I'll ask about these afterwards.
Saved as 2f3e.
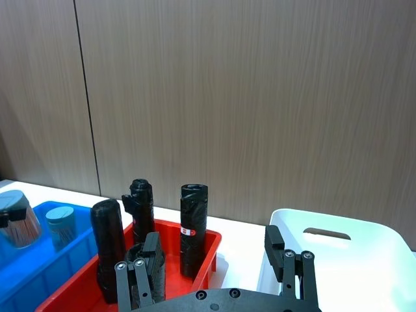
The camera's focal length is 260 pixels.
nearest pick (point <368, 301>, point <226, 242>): Point <368, 301>.
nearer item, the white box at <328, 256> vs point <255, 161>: The white box at <328, 256>.
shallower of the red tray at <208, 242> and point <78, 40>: The red tray at <208, 242>.
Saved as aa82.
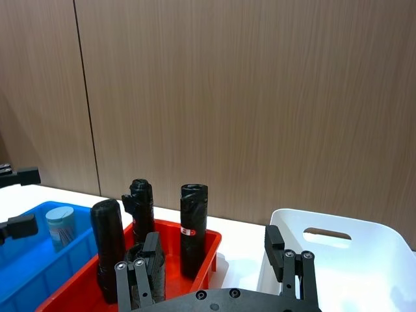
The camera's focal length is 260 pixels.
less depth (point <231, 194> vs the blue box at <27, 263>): The blue box at <27, 263>.
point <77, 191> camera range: 76.1 cm.
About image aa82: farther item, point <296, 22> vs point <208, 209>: Point <208, 209>.
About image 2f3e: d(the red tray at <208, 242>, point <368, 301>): 27.3 cm.
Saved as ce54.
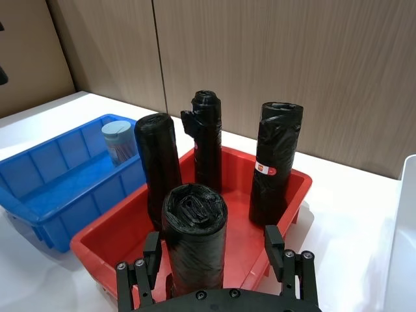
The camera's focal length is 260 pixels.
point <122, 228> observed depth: 30.3 cm.
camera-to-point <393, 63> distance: 35.4 cm.
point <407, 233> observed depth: 32.6 cm.
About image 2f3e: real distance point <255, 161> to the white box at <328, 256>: 23.3 cm.
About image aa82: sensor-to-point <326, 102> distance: 49.4 cm.
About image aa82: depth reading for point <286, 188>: 57.2 cm.
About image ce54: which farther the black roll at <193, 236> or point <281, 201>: Point <281, 201>.
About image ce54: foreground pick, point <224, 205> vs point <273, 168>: Point <224, 205>.
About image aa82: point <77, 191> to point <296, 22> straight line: 71.8 cm.
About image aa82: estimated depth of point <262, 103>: 53.2 cm.
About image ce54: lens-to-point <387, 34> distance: 34.3 cm.
